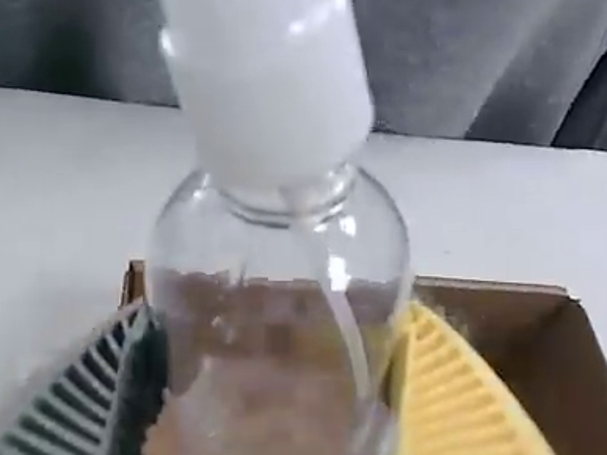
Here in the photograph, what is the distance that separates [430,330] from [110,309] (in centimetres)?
17.3

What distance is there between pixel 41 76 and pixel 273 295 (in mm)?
267

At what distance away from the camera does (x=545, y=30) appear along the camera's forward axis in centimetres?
33.0

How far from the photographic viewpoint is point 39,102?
325mm

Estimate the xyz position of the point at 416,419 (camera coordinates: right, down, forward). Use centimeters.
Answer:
(1.6, 2.7, 10.4)

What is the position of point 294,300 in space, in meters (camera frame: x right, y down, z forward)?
(-0.001, 0.010, 0.102)

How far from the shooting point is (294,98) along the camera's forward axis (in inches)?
3.33

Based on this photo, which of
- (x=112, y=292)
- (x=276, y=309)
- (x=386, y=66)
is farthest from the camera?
(x=386, y=66)

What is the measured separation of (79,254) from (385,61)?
0.162m

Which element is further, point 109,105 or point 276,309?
point 109,105

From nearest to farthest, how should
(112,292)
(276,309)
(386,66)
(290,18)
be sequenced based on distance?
1. (290,18)
2. (276,309)
3. (112,292)
4. (386,66)

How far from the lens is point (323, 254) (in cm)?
10.0

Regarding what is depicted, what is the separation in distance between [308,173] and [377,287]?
24 mm

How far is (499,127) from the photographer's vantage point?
38.1 centimetres

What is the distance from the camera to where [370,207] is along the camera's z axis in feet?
0.346

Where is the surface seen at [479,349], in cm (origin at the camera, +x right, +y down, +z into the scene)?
(6.1, 4.2, 25.5)

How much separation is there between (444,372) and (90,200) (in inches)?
8.65

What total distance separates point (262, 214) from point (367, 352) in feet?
0.099

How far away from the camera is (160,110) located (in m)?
0.343

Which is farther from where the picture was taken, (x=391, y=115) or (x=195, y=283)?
(x=391, y=115)

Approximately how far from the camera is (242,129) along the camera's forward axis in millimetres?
86

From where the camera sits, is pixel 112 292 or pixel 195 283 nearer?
pixel 195 283

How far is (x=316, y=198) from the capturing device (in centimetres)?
9.6
